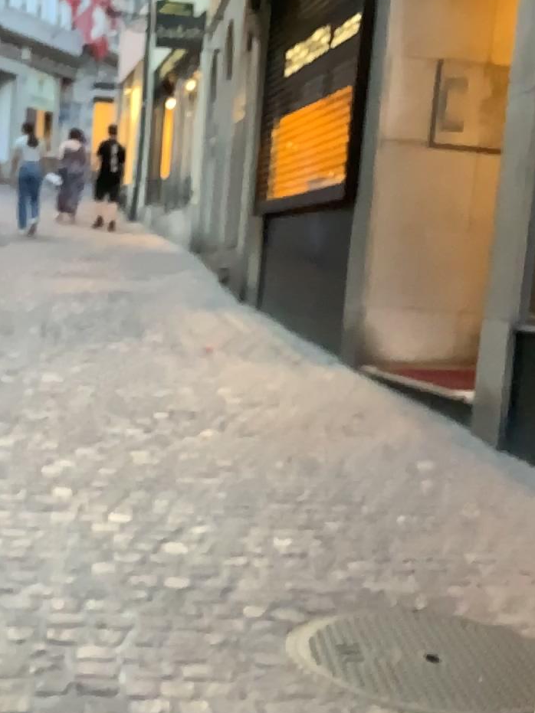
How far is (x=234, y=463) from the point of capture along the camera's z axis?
4.93 m

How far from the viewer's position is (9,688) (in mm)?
2721

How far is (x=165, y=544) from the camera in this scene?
12.7ft

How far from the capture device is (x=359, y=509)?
14.8ft

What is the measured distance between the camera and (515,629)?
134 inches

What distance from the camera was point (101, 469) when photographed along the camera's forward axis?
465cm

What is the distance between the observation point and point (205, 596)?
345 centimetres
